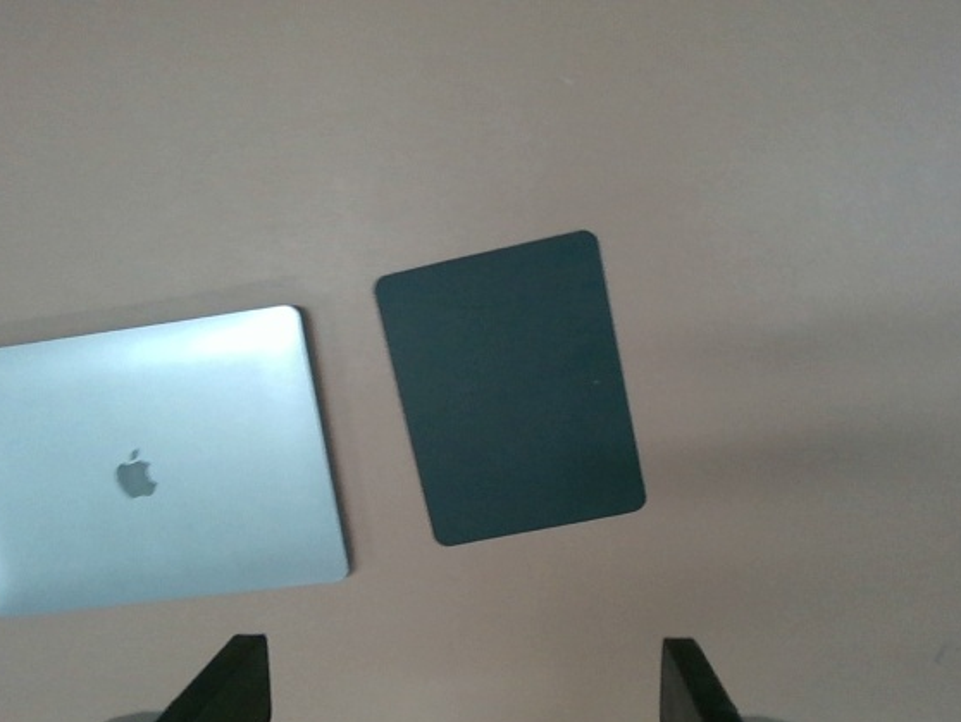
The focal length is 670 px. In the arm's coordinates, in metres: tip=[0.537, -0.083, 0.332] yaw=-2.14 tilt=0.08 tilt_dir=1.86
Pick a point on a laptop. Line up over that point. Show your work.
Laptop: at (140, 464)
Spot straight below the gripper: (516, 438)
Error right in the picture ≈ -0.288 m
Error up in the picture ≈ -0.016 m
Picture right, in the arm's axes = (cos(yaw), sin(yaw)) = (cos(-2.14), sin(-2.14)) = (-0.539, -0.842)
Picture up, in the arm's axes = (-sin(yaw), cos(yaw)) = (0.842, -0.539)
Move = error right × picture right + error up × picture up = -0.288 × (-0.539, -0.842) + (-0.016) × (0.842, -0.539) = (0.142, 0.251) m
New position = tip + move = (0.537, -0.083) + (0.142, 0.251) = (0.679, 0.168) m
Length of the move = √(0.142² + 0.251²) = 0.288 m
Lined up before moving (within 0.02 m)? 0.288 ≥ 0.02, so no
